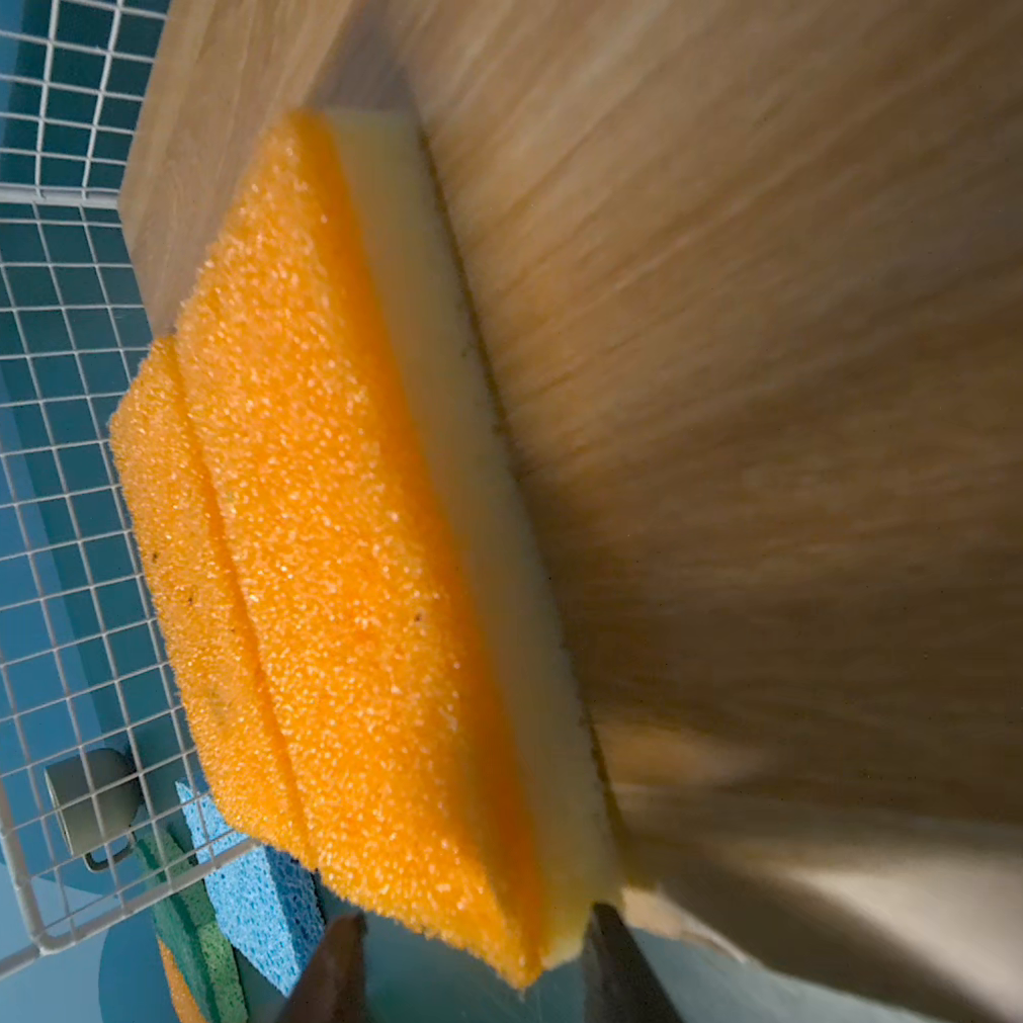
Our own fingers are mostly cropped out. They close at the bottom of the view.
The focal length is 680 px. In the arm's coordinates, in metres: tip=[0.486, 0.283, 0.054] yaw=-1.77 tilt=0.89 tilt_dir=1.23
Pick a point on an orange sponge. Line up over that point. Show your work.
Orange sponge: at (397, 629)
Spot straight below the gripper: (483, 947)
Error right in the image ≈ -0.018 m
Error up in the image ≈ 0.040 m
Image right, in the arm's axes = (cos(yaw), sin(yaw)) = (cos(-1.77), sin(-1.77)) = (-0.198, -0.980)
Image up, in the arm's axes = (-sin(yaw), cos(yaw)) = (0.980, -0.198)
Move = error right × image right + error up × image up = -0.018 × (-0.198, -0.980) + 0.040 × (0.980, -0.198) = (0.043, 0.010) m
Goal = tip + move = (0.486, 0.283) + (0.043, 0.010) = (0.529, 0.293) m
Distance to move = √(0.043² + 0.010²) = 0.044 m
Lined up already (within 0.02 m)? 0.044 ≥ 0.02, so no
